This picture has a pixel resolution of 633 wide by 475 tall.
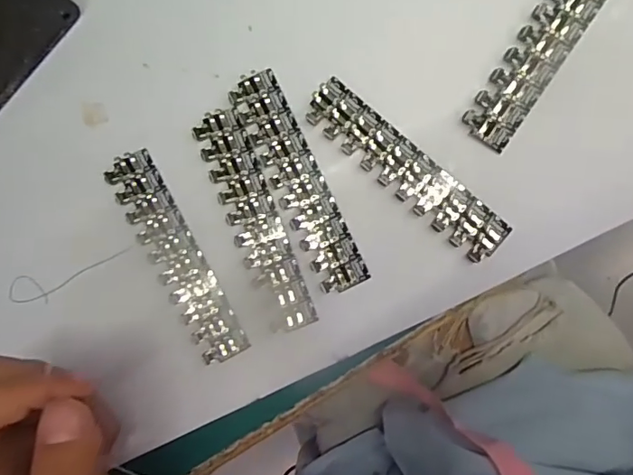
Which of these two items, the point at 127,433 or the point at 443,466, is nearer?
the point at 127,433

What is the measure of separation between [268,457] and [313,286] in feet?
1.18

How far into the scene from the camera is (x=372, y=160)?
246mm

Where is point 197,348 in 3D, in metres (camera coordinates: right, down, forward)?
(-0.059, 0.055, 0.266)

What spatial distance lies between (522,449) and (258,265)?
0.854ft

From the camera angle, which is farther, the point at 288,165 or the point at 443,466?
the point at 443,466

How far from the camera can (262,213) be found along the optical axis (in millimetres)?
257

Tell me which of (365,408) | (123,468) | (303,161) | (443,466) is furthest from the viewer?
(365,408)

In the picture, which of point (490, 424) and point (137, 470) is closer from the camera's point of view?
point (137, 470)

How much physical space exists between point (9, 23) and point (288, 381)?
0.723 ft

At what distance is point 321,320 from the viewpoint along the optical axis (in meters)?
0.26

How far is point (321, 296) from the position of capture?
25.9 cm

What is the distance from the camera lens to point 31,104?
274 mm

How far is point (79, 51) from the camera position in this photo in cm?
27.1

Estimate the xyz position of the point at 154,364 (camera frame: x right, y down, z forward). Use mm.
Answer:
(-81, 64, 272)

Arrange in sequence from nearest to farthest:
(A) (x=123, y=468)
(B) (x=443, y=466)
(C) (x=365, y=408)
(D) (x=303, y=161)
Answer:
(D) (x=303, y=161)
(A) (x=123, y=468)
(B) (x=443, y=466)
(C) (x=365, y=408)

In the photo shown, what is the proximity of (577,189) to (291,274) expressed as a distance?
0.14 metres

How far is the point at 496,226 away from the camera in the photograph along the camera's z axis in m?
0.24

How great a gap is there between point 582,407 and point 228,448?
0.821 feet

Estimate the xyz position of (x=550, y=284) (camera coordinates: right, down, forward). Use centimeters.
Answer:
(16.8, 3.3, 36.6)

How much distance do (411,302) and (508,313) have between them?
0.510 ft

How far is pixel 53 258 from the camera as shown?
291 millimetres

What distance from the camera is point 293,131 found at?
0.831ft
